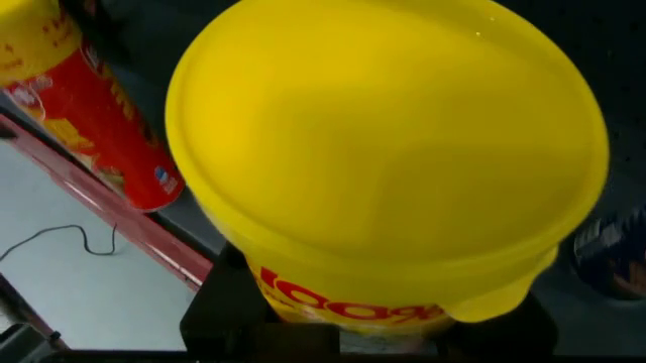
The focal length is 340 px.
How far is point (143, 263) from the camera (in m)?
1.290
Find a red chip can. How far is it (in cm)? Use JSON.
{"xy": [59, 82], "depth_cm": 21.1}
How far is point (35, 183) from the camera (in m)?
1.515
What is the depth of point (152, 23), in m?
0.550
